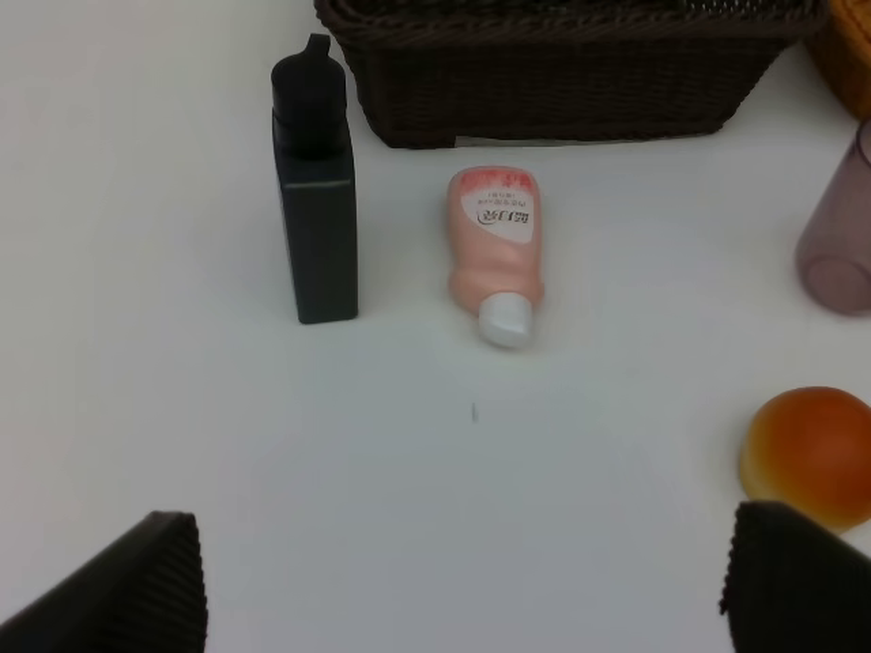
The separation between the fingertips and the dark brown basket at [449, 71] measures thirty-nine centimetres.
